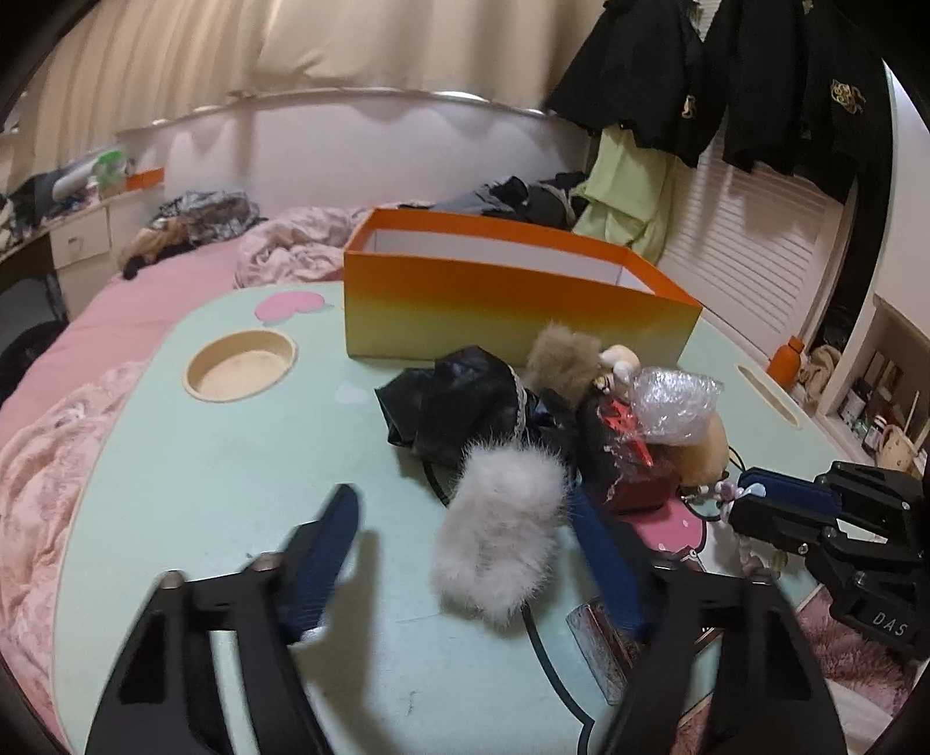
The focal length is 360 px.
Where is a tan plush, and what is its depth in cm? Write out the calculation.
Pixel: (563, 360)
Edge pixels: (530, 350), (595, 377)
Span in the image = sqrt((595 - 530)^2 + (377 - 350)^2) = 70 px
Actual span: about 3.3 cm
Distance from the camera = focal length * actual span / span in the image = 360 * 3.3 / 70 = 17.0 cm
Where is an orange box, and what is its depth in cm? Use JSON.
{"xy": [434, 284], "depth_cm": 17.9}
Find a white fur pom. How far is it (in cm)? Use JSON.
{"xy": [495, 543], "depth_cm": 9.4}
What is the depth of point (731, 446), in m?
0.19
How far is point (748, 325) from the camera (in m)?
0.69
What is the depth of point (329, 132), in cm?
99.1
